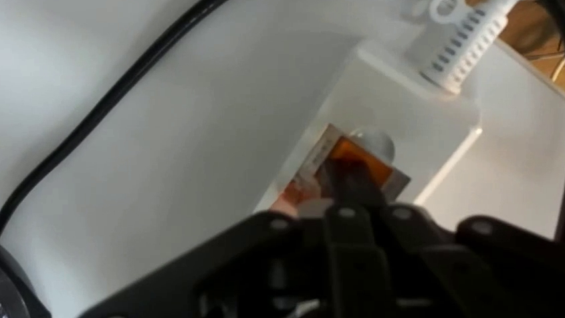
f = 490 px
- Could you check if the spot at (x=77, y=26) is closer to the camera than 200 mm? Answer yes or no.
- no
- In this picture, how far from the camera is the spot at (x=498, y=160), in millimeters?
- 194 mm or so.
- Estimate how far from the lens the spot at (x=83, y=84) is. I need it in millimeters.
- The camera is 251 mm from the spot at (x=83, y=84).
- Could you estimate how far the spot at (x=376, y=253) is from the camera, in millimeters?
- The camera is 104 mm from the spot at (x=376, y=253).
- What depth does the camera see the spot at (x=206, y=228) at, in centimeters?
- That's 24.9 cm.
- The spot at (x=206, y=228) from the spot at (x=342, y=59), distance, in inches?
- ~4.3 in
